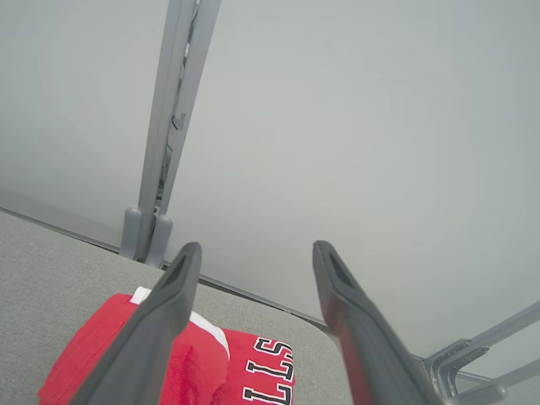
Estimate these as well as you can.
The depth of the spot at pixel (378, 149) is 47.9 cm.
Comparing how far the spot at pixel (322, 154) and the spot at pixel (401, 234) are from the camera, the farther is the spot at pixel (401, 234).
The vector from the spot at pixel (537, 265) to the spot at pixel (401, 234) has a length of 31.1 cm.
